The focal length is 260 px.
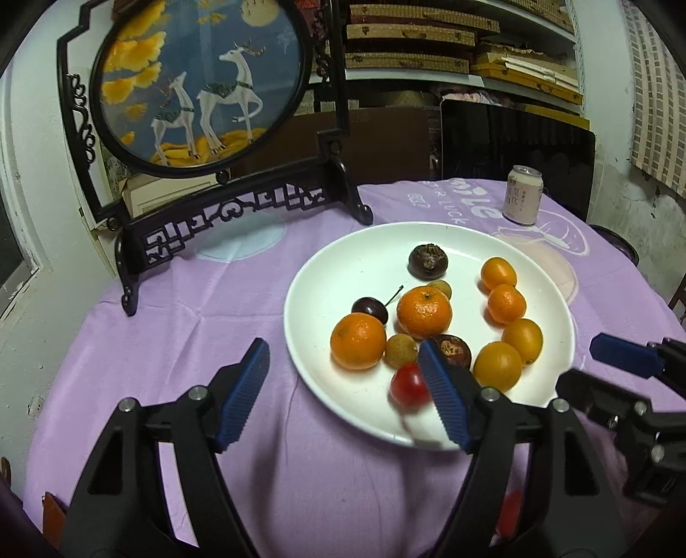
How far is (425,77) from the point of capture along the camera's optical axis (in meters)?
0.83

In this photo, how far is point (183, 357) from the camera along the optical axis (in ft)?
0.68

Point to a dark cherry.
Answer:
(370,310)

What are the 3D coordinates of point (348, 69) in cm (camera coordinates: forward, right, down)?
(80.7, 2.1, -79.2)

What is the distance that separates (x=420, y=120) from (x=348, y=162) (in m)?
0.35

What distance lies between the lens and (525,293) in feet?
0.73

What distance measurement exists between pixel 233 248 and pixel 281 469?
319 mm

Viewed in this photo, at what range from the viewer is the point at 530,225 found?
0.36 metres

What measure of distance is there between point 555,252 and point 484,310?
195 mm

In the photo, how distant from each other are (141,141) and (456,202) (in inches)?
20.00

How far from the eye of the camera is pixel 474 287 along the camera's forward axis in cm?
24.9

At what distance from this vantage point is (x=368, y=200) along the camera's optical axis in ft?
1.50

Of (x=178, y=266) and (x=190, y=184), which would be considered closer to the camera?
(x=178, y=266)

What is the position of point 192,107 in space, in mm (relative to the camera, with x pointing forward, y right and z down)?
(246, -191, -208)

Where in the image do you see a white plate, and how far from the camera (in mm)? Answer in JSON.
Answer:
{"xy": [343, 258], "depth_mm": 281}

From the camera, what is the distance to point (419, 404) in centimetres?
14.7

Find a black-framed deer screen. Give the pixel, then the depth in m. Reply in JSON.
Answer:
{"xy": [202, 82], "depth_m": 0.232}

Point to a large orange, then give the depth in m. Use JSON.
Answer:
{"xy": [358, 341], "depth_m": 0.171}

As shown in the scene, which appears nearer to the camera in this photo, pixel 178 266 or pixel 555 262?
pixel 555 262

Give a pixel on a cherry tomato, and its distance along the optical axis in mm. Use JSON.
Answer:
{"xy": [410, 384], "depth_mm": 148}

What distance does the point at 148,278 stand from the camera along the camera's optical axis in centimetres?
33.4

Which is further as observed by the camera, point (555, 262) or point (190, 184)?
point (190, 184)
